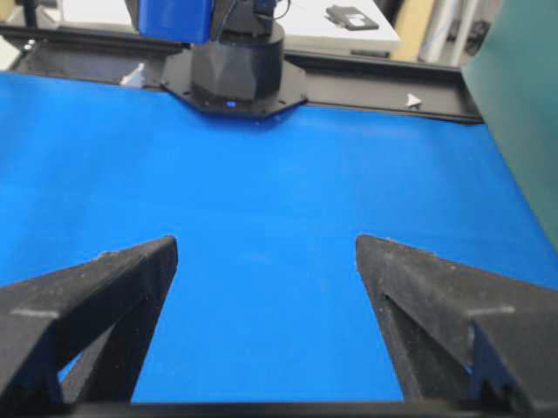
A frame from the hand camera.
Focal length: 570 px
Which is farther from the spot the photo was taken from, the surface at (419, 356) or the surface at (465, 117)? The surface at (465, 117), by depth.
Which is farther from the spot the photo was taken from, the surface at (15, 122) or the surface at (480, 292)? The surface at (15, 122), by depth.
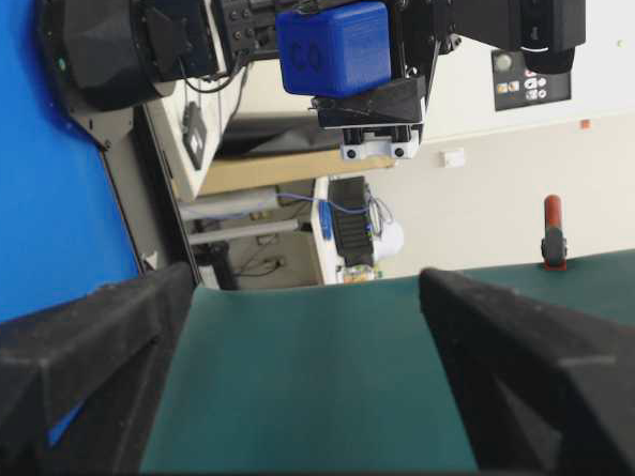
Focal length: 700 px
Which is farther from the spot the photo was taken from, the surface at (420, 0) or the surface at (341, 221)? The surface at (341, 221), by depth.
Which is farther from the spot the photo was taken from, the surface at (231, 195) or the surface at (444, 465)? The surface at (231, 195), by depth.
